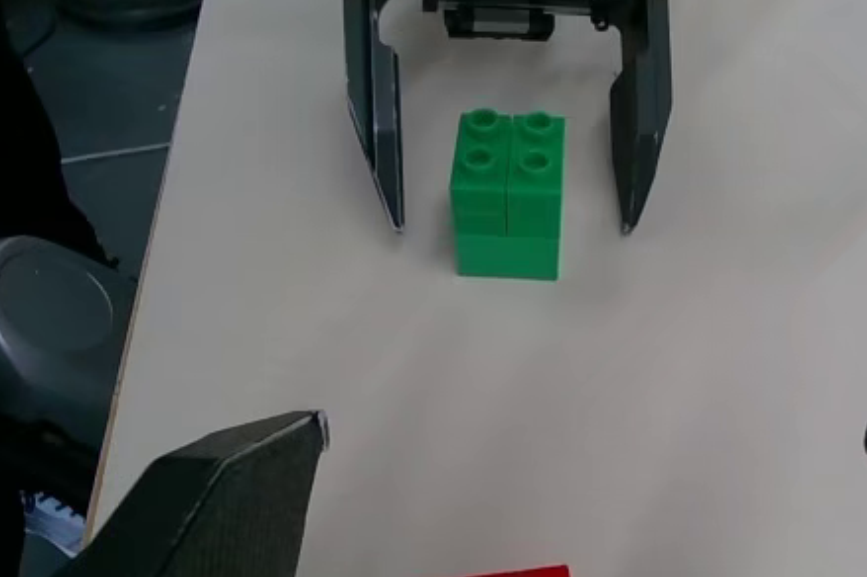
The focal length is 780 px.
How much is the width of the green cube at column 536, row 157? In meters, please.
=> 0.014
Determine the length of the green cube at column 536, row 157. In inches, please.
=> 1.3
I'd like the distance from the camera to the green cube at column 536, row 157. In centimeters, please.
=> 20.2
